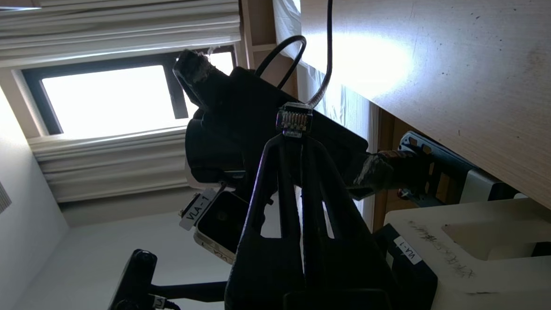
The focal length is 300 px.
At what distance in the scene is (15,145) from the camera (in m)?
2.322

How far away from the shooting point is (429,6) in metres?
0.382

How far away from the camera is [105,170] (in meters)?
2.711

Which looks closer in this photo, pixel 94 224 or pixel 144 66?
pixel 144 66

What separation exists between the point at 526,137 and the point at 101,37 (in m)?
2.606

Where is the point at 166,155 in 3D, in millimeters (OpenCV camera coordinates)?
(-1005, 9, 2765)

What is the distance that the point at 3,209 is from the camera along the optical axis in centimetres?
210.6

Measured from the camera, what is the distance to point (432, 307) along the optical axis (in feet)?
0.897

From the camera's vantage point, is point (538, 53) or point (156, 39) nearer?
point (538, 53)

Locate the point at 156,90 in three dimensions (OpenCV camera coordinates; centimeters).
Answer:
(-104.9, -56.9, 264.6)

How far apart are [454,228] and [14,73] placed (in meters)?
3.062

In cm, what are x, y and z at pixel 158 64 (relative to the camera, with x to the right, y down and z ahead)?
(-99.1, -76.7, 254.8)

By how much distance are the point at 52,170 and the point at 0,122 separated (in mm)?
565

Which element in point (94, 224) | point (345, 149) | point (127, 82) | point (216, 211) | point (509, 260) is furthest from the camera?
point (94, 224)

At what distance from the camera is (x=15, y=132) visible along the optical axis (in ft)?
7.663

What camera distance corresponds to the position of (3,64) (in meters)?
2.206

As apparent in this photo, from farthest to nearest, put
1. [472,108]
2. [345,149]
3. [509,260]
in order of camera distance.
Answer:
[472,108]
[509,260]
[345,149]

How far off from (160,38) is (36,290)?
2.118 meters

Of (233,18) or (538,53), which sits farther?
(233,18)

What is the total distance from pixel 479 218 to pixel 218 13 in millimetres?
2328

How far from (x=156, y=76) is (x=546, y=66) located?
8.932 feet

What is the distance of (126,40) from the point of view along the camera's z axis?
7.407 ft

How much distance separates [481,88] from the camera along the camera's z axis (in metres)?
0.324
